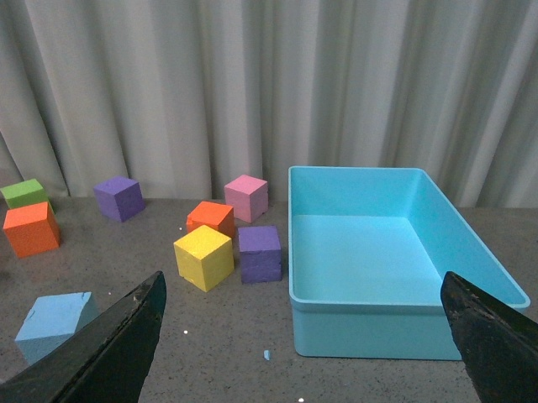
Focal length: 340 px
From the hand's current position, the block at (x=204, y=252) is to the left.
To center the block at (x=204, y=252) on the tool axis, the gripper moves 9.6 centimetres left and 21.2 centimetres down.
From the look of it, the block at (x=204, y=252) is 45.3 centimetres from the camera.
